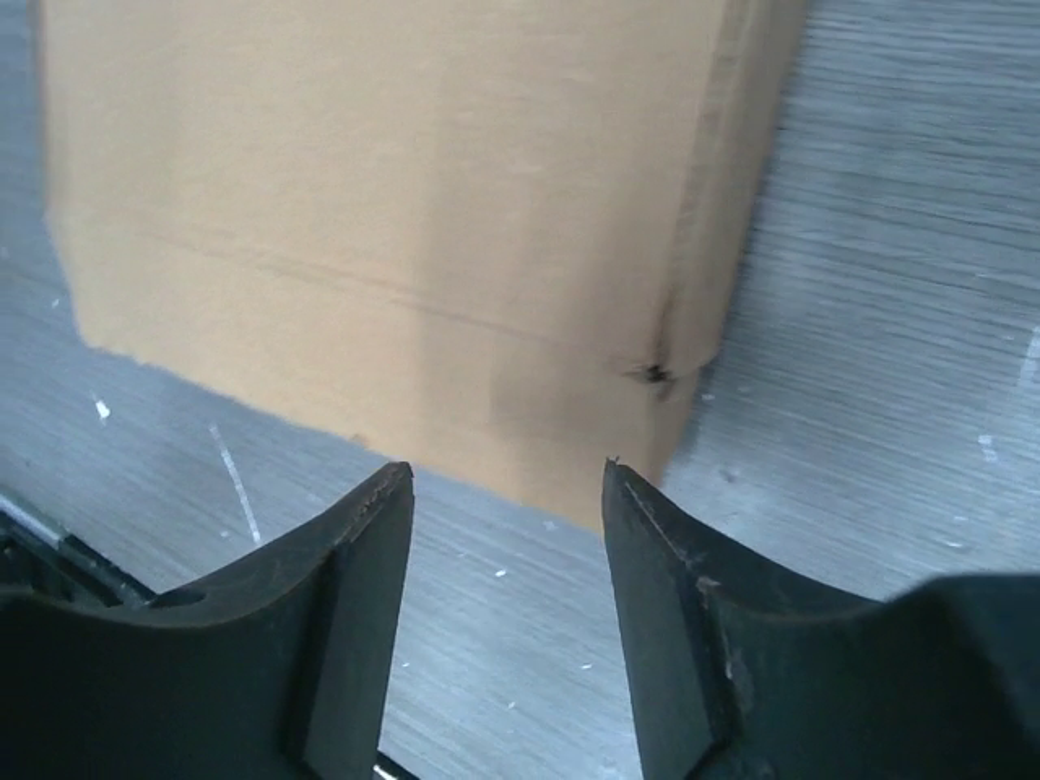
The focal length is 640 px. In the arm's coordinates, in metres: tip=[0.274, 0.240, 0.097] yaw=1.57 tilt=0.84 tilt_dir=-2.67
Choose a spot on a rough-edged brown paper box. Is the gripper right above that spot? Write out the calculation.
Rough-edged brown paper box: at (428, 231)
Going straight down, the gripper lands at: (545, 451)
Error right in the picture ≈ -0.034 m
Error up in the picture ≈ 0.059 m
Picture right, in the arm's axes = (cos(yaw), sin(yaw)) = (cos(1.57), sin(1.57)) = (0.001, 1.000)
Picture up, in the arm's axes = (-sin(yaw), cos(yaw)) = (-1.000, 0.001)
Move = error right × picture right + error up × picture up = -0.034 × (0.001, 1.000) + 0.059 × (-1.000, 0.001) = (-0.059, -0.034) m
Goal = tip + move = (0.274, 0.240) + (-0.059, -0.034) = (0.215, 0.206) m
Length of the move = √((-0.059)² + (-0.034)²) = 0.068 m
Lined up (within 0.02 m)? 0.068 ≥ 0.02, so no
